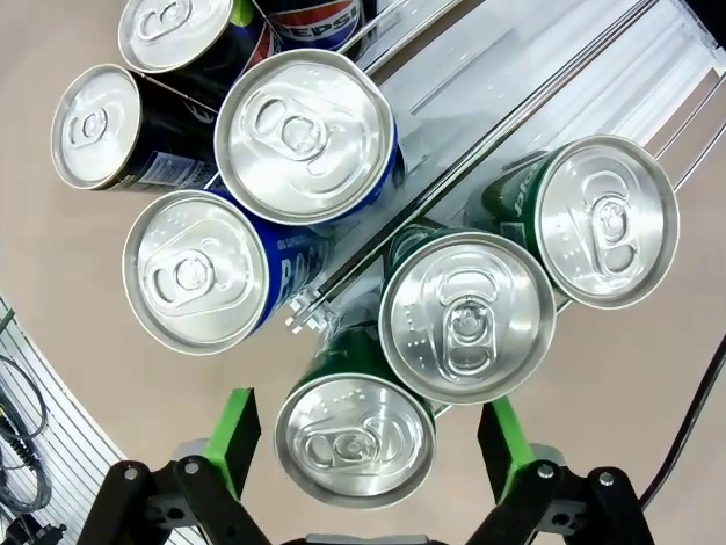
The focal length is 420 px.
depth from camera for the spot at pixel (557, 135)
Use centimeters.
23.0 cm
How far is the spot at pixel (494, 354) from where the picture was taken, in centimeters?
11.6 cm
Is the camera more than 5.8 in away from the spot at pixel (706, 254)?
Yes
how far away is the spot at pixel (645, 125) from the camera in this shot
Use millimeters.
222 mm
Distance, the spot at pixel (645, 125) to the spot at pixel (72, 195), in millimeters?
424 mm
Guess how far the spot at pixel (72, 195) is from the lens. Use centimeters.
27.2 cm
